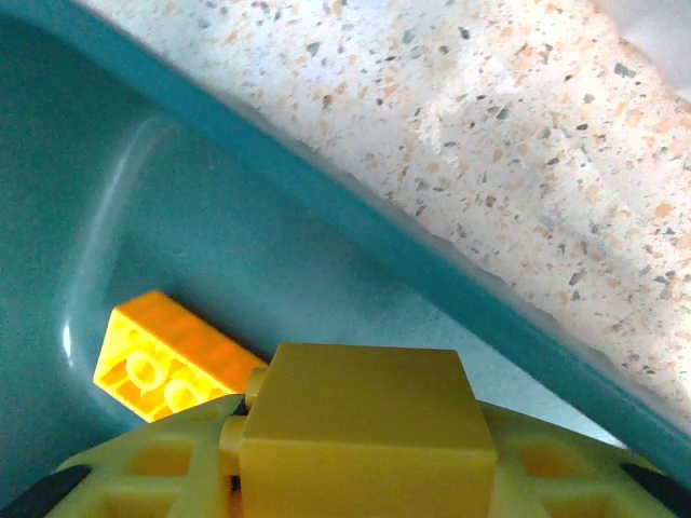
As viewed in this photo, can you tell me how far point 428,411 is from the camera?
7.0cm

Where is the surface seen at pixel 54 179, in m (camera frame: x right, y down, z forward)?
(-0.088, -0.025, 0.126)

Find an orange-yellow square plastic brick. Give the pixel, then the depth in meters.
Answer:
(367, 416), 0.068 meters

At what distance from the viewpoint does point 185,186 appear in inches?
5.36

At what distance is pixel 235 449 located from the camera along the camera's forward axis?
0.069 meters

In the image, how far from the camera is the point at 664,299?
0.348ft

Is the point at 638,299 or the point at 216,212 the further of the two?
the point at 216,212

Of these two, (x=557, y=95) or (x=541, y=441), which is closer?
(x=541, y=441)

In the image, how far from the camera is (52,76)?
0.100m

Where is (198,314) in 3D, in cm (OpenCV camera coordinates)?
(-5.3, 1.8, 14.9)

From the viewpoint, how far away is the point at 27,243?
0.133 metres

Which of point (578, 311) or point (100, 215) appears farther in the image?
point (100, 215)

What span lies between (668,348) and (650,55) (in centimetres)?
7.2

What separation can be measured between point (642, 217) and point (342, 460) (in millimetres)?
93

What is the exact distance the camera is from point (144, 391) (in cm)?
13.7

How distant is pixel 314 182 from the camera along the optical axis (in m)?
0.065

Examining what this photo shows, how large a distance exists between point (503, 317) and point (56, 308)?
0.539 ft

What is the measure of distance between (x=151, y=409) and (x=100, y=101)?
95mm

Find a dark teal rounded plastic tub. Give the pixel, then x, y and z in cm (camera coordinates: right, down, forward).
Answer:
(162, 215), at (-6.2, -1.6, 14.2)
